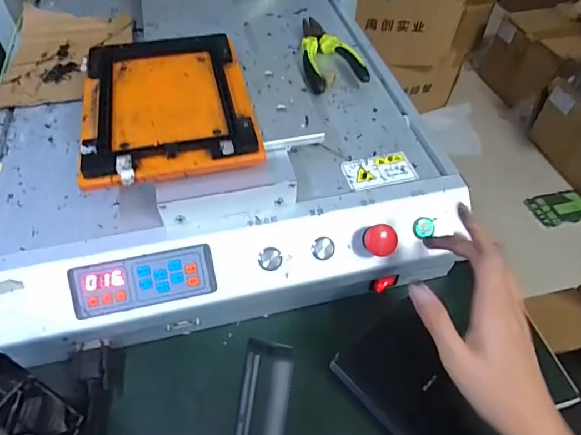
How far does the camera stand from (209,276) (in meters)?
0.38

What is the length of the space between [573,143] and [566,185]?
6.51 inches

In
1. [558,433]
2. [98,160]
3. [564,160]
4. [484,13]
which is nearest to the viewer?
[558,433]

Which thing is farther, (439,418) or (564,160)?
(564,160)

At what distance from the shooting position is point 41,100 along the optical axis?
1.577ft

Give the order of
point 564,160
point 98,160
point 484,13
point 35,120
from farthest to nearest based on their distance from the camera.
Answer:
point 484,13 > point 564,160 > point 35,120 > point 98,160

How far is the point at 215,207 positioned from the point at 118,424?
0.22 metres

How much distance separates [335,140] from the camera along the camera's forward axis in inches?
17.87

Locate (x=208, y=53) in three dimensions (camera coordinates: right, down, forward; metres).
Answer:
(-0.088, -0.176, 0.460)

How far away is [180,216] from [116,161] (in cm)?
6.9

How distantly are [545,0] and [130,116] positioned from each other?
242.0cm

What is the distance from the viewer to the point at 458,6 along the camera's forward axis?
1.42 meters

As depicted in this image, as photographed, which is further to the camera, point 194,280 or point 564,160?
point 564,160

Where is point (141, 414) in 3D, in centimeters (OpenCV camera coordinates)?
(-13.8, 18.4, 40.0)

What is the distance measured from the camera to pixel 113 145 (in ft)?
1.20

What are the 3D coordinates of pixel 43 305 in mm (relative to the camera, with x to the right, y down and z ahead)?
(-204, 73, 355)

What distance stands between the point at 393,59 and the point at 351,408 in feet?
4.93

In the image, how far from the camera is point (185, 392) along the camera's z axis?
1.367 ft

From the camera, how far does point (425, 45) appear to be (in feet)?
5.14

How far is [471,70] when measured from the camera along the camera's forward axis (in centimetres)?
206.2

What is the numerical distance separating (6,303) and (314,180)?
28.3 centimetres

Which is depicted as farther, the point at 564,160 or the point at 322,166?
the point at 564,160

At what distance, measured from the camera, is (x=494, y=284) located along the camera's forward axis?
0.31 metres
